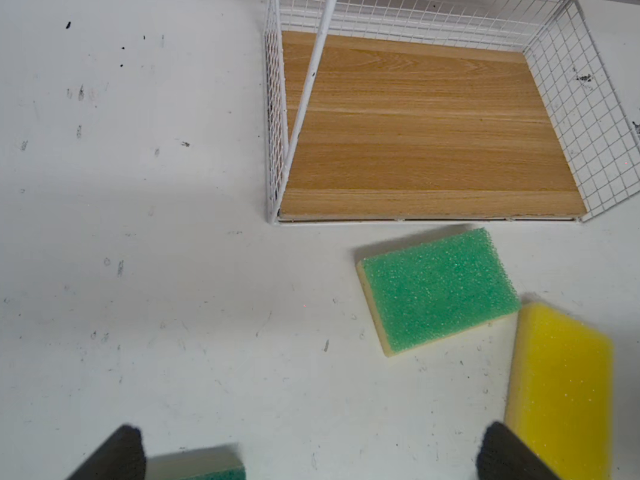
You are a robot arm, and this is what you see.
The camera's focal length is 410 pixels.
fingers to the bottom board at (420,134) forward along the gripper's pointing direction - 0.308 meters
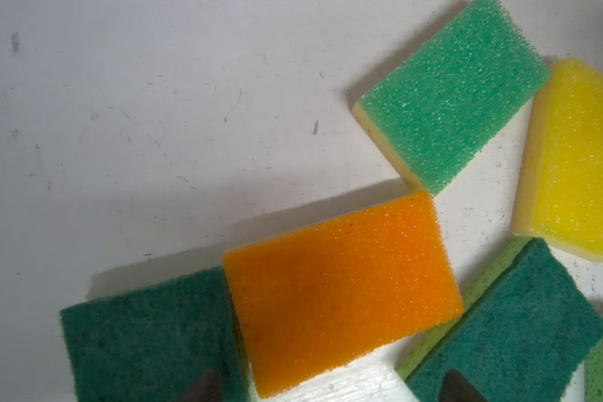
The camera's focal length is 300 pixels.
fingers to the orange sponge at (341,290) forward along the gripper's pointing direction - 0.058 meters
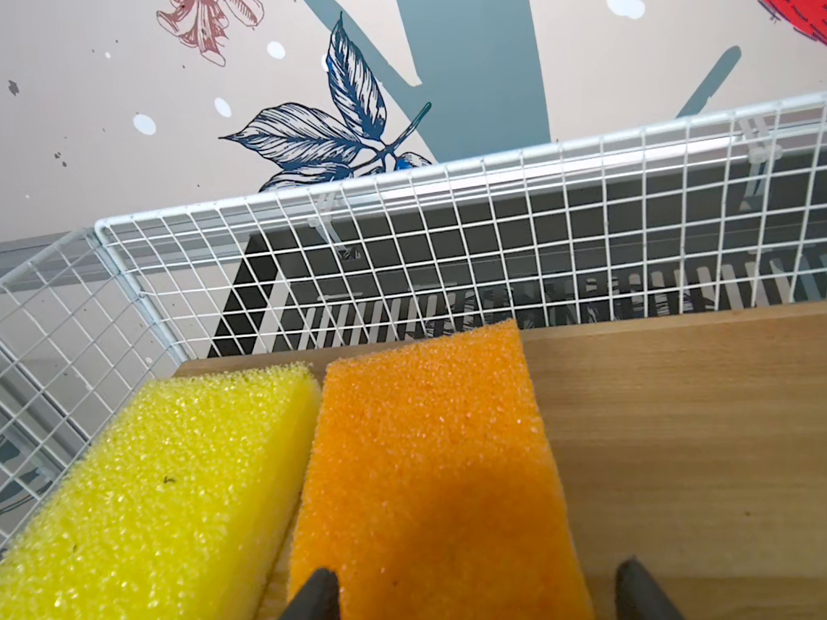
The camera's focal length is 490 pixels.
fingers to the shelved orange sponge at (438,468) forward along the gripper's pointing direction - 0.033 meters
